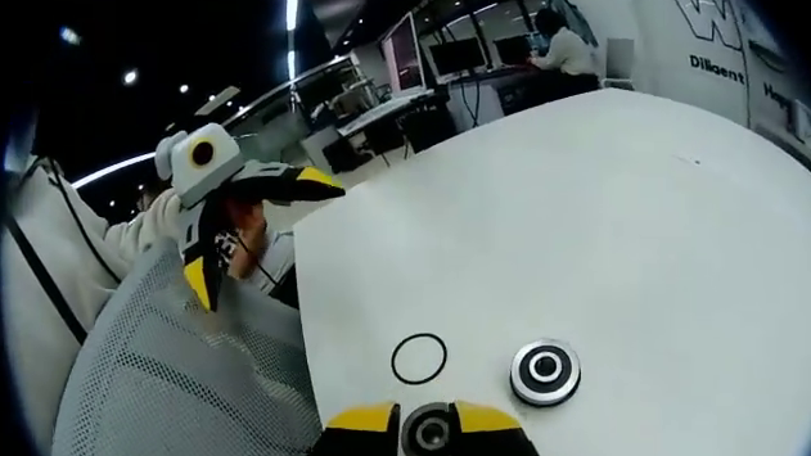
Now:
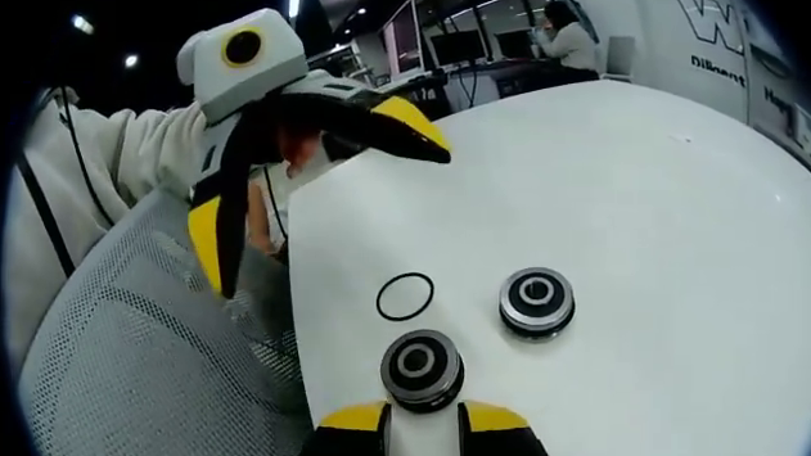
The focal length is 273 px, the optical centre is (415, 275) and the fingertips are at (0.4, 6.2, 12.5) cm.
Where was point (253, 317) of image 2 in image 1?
[269, 371]
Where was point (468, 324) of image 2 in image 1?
[481, 389]
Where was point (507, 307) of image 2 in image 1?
[517, 383]
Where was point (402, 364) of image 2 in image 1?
[420, 436]
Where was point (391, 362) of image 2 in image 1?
[410, 433]
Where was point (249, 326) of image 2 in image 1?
[266, 380]
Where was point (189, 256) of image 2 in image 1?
[198, 311]
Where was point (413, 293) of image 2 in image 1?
[426, 356]
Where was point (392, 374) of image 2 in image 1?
[411, 443]
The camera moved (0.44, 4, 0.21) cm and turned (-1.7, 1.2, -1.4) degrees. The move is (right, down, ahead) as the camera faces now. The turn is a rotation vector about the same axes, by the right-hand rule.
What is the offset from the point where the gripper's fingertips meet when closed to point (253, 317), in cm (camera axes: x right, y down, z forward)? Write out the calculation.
Match in image 1: (269, 371)
Lens distortion: too large to triangulate
Depth by eye ~ 21.6 cm
Right of the camera ~ -14.8 cm
Down from the camera ~ 3.8 cm
Offset = (right, down, depth) - fingertips = (-14.8, 3.8, 21.6) - (0.4, 6.2, 12.5) = (-15.2, -2.4, 9.1) cm
Is that point where the fingertips would close? no
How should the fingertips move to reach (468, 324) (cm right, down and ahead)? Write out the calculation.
Match in image 1: (481, 389)
Lens distortion: too large to triangulate
Depth by eye ~ 15.9 cm
Right of the camera = (x - centre x) * depth / focal length = (468 - 415) * 15.9 / 273 = 3.1 cm
Down from the camera = (y - centre y) * depth / focal length = (324 - 275) * 15.9 / 273 = 2.9 cm
Offset = (right, down, depth) - fingertips = (3.1, 2.9, 15.9) - (0.4, 6.2, 12.5) = (2.7, -3.3, 3.4) cm
Is that point where the fingertips would close? no
